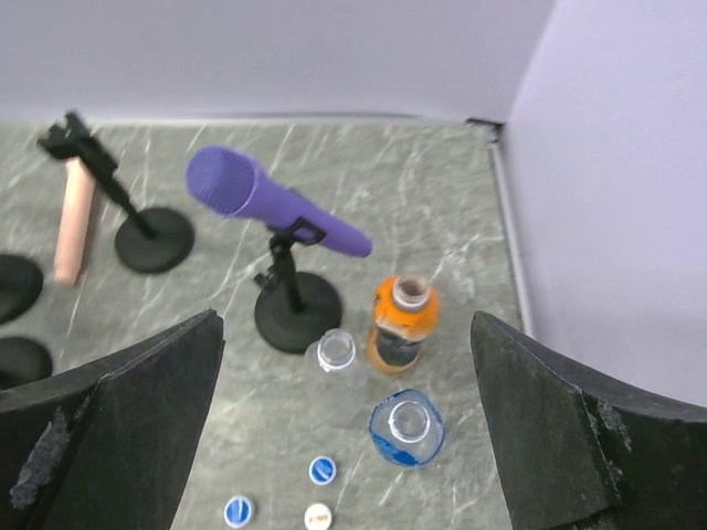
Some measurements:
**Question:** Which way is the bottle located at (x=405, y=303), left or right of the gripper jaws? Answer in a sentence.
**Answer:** Measured against the claw, the bottle located at (x=405, y=303) lies right.

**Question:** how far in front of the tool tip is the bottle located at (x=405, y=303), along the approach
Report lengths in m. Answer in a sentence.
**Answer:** For the fingertips to be even with the bottle located at (x=405, y=303), the arm must advance 0.131 m.

